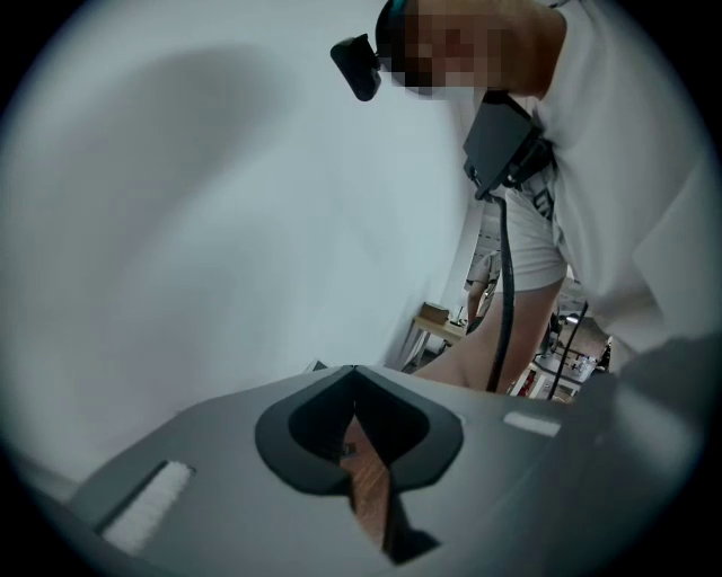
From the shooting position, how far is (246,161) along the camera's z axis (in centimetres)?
19.7

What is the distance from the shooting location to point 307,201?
0.31 m

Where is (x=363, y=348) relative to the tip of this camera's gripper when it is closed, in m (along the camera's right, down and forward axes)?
(-0.001, 0.220, 0.616)

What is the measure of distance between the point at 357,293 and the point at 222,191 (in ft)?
1.42

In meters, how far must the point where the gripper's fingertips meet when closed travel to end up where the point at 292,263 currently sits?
0.28

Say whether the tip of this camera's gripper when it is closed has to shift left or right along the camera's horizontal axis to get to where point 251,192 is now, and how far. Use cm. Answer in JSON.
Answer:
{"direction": "left", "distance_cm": 18.4}

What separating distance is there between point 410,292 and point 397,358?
633mm

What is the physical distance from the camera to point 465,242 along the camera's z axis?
2.04 m

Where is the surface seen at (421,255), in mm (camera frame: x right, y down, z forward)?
(340, -184, 939)

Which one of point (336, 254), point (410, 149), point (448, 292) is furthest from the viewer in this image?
point (448, 292)

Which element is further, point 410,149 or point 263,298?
point 410,149

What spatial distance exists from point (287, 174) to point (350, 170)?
172mm

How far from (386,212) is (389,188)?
0.08 m

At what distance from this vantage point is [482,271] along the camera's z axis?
90.1 cm

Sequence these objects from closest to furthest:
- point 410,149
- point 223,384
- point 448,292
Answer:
point 223,384
point 410,149
point 448,292

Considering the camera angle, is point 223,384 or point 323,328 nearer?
point 223,384

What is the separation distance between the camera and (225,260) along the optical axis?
0.22m

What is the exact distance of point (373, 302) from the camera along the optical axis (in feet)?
2.17

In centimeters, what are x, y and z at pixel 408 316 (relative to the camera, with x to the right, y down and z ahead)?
(32.0, 19.9, 113.3)

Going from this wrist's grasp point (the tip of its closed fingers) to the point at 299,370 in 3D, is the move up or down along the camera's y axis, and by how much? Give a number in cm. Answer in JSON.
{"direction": "down", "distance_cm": 17.8}

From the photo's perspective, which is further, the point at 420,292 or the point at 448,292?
the point at 448,292

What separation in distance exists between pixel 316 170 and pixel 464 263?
2.23 m

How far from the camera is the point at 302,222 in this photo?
1.042 feet

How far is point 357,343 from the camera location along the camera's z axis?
2.145 ft

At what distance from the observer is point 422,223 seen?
0.82 meters

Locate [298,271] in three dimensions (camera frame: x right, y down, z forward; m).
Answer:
(-0.134, -0.034, 0.345)

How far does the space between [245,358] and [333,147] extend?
485 mm
